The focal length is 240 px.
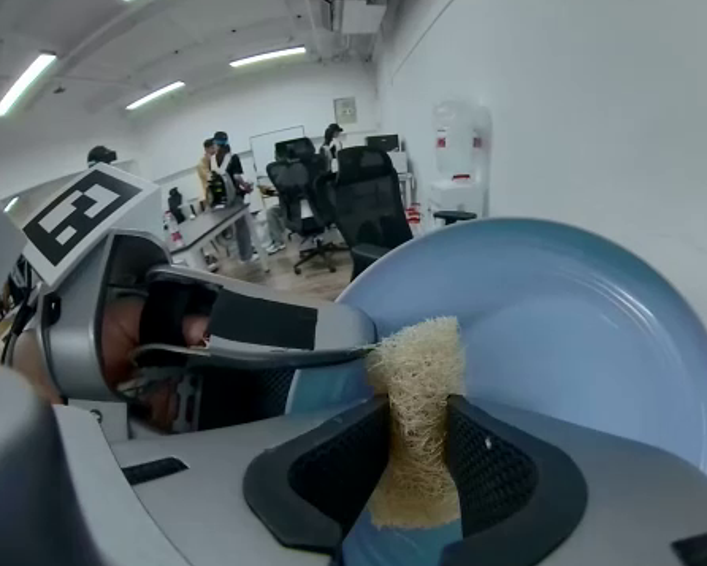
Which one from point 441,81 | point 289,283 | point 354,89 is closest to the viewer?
point 441,81

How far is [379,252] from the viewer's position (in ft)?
2.764

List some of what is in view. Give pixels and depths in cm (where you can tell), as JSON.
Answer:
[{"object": "plate", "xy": [582, 336]}, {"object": "sponge", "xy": [416, 419], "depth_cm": 9.5}]

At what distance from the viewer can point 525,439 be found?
0.051 meters

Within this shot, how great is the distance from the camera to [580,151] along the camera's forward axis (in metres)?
0.504

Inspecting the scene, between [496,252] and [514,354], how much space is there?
65 millimetres

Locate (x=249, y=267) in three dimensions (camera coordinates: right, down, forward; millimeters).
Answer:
(-1306, -194, 3036)

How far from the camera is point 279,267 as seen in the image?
2.834 meters

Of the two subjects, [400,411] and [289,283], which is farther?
[289,283]

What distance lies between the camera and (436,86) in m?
1.523

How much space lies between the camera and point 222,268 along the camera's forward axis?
3.178m

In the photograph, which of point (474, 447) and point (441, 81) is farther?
point (441, 81)

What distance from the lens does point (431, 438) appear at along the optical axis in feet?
0.302

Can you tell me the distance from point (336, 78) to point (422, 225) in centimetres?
429.2

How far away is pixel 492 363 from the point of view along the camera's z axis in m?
0.126

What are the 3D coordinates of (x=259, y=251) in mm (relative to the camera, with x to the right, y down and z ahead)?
(-1033, -338, 2641)

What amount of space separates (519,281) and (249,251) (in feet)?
10.626

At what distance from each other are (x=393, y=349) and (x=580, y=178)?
3.043 ft
